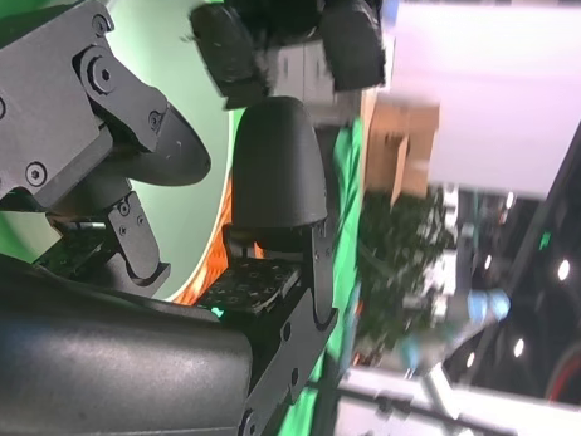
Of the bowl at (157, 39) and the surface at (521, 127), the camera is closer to the bowl at (157, 39).
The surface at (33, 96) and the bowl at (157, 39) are 0.3 m apart.
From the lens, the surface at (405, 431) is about 1.9 m away.
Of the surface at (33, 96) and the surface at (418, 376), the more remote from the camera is the surface at (418, 376).
